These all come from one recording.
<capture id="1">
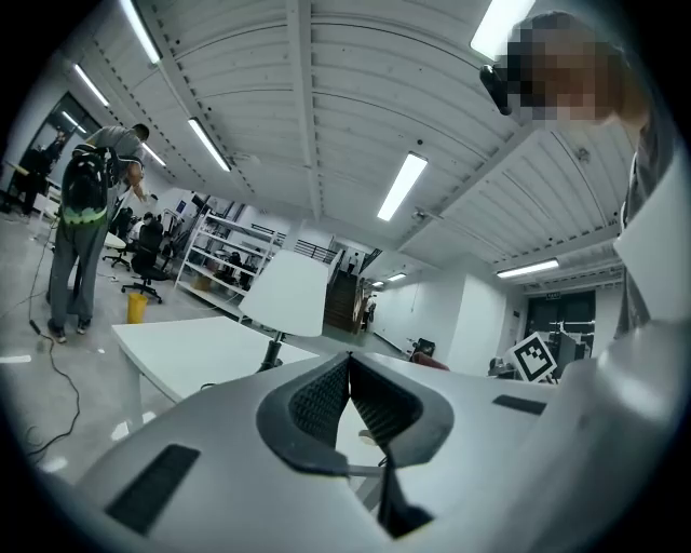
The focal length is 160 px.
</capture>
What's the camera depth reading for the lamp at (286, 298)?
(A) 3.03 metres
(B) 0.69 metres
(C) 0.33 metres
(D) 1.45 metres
(C)

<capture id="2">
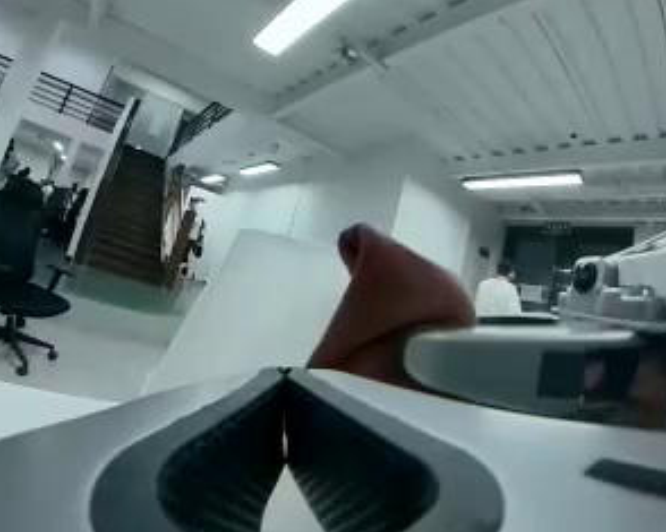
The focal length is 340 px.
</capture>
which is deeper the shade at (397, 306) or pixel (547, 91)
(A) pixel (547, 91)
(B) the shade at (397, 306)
(A)

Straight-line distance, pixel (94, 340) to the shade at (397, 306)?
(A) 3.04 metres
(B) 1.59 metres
(A)

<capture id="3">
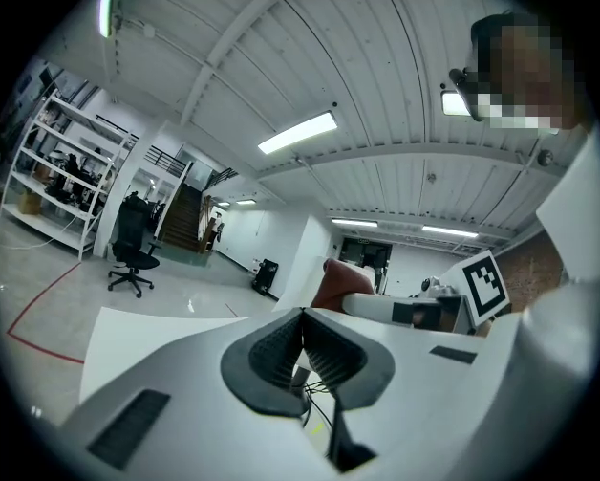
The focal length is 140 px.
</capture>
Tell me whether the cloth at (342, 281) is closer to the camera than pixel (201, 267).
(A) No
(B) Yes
(B)

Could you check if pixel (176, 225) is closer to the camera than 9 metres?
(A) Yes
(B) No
(A)

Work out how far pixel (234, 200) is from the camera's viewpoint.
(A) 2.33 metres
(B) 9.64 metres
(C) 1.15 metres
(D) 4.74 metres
(D)

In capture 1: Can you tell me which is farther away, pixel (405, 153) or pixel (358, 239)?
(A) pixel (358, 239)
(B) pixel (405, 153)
(A)

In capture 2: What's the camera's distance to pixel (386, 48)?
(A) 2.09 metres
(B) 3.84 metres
(A)

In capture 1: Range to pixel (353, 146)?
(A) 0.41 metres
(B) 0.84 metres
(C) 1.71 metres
(C)

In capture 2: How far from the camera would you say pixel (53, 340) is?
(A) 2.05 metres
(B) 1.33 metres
(A)

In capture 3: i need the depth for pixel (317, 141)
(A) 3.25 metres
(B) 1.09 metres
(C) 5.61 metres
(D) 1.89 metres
(D)

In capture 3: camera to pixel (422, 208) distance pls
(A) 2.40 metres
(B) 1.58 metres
(A)

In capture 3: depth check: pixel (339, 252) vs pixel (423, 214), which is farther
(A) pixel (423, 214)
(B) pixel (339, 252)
(B)

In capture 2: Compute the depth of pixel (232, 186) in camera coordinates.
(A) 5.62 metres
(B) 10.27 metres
(A)

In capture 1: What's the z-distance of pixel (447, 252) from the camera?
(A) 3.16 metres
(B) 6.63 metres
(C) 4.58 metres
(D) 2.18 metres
(A)

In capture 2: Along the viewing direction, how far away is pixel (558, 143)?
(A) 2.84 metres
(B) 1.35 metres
(A)

